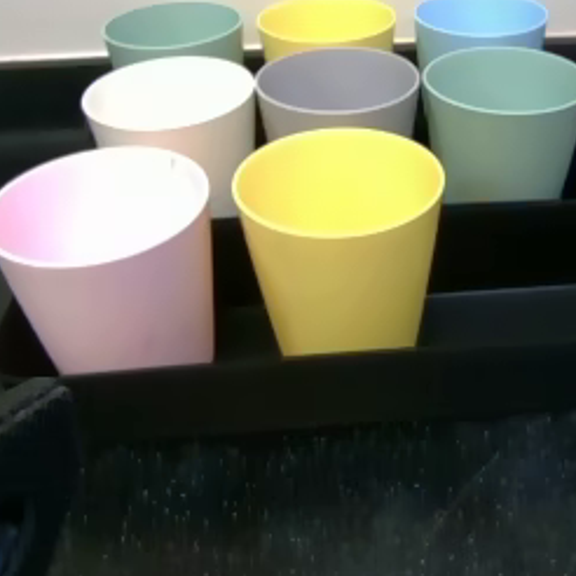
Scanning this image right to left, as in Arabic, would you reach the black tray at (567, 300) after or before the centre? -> before
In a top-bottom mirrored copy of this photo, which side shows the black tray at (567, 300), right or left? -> right
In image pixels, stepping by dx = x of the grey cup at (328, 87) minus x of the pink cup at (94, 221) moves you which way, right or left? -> right
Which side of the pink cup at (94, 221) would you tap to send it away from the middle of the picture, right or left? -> right
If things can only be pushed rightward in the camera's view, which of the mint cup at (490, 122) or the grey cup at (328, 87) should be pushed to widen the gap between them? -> the mint cup
